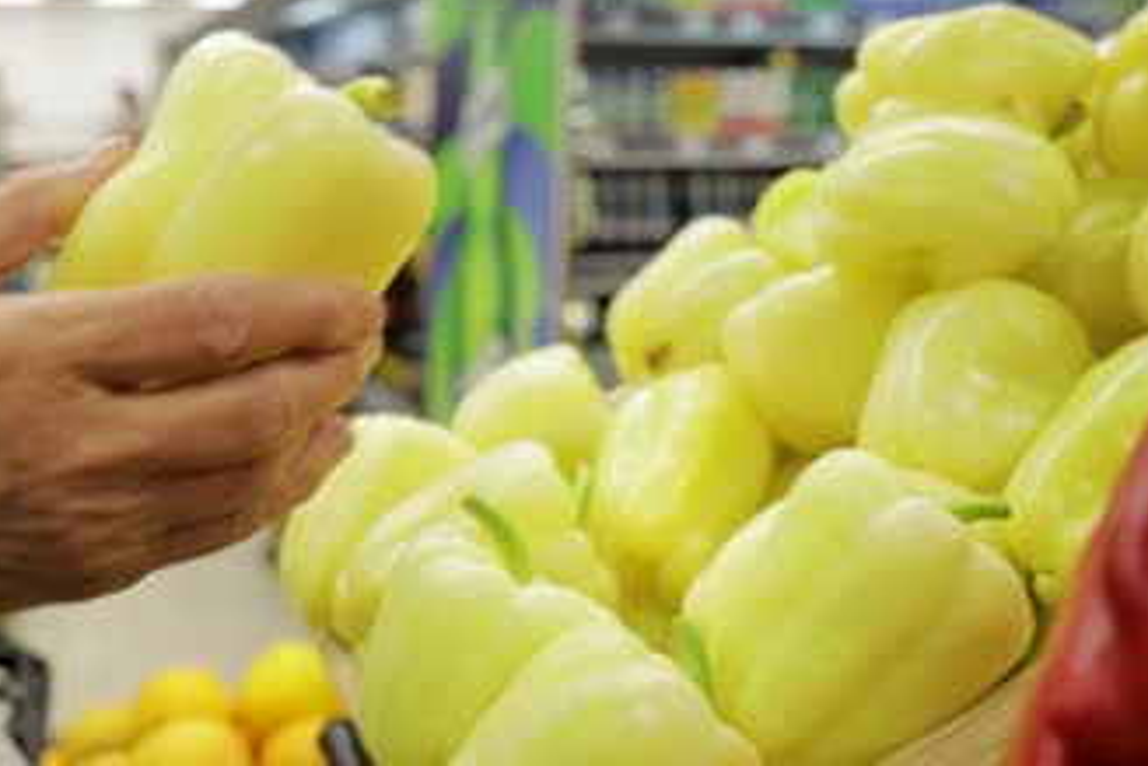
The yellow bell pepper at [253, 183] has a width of 2.6 in.
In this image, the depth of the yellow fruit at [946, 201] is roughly 23.2 in.
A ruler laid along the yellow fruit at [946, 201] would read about 3.2 in.
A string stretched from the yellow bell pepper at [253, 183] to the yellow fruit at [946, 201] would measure 8.6 in.
